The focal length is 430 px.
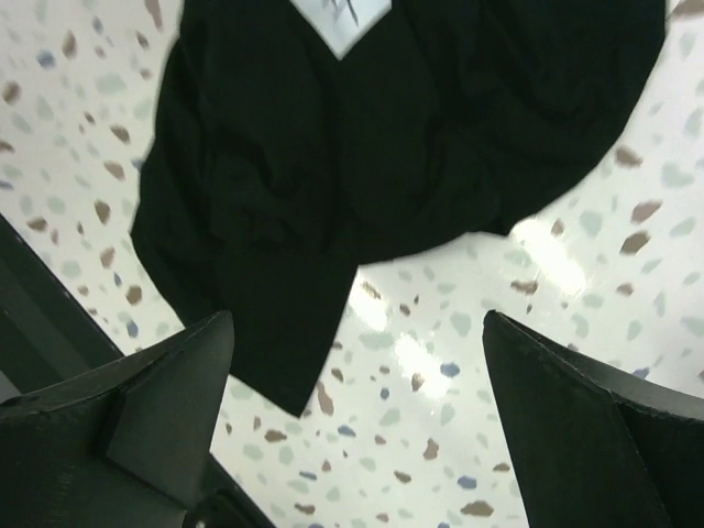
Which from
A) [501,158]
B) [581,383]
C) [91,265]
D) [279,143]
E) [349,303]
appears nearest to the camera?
[581,383]

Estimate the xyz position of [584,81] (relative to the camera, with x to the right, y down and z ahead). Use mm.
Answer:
(149, -126, 286)

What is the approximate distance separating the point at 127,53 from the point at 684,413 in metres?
0.42

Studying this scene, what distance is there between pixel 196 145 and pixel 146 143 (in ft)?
0.23

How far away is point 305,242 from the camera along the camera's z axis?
0.32 m

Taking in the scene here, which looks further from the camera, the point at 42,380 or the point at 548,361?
the point at 42,380

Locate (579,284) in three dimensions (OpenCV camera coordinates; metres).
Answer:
(0.161, 0.010, 0.318)

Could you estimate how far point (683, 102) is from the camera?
0.944 feet

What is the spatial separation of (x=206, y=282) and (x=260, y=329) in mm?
60

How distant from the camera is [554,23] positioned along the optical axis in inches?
10.99

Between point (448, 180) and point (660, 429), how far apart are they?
0.817 ft

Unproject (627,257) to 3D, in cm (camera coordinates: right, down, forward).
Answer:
(19.2, -0.9, 30.9)

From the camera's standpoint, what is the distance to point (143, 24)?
1.121ft

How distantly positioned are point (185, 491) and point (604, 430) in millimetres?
98

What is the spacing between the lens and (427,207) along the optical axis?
302mm

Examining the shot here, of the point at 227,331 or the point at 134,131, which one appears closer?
the point at 227,331

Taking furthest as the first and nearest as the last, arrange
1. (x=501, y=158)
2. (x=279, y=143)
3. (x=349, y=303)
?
(x=349, y=303) → (x=501, y=158) → (x=279, y=143)

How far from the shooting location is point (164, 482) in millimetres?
98

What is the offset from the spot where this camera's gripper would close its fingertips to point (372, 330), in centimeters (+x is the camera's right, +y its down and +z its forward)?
(1.1, 3.0, 20.1)

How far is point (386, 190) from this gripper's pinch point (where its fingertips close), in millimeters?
167

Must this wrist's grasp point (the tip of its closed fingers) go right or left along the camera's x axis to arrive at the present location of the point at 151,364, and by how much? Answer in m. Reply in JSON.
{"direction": "left", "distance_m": 0.045}

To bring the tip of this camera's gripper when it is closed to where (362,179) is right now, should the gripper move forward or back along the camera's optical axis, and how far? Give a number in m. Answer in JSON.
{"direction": "forward", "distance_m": 0.149}

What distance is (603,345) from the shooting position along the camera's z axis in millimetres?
322

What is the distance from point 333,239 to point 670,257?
0.794ft

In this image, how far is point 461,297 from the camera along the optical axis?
0.33 meters

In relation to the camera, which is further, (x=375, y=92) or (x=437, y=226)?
(x=437, y=226)

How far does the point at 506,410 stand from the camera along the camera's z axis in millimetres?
126
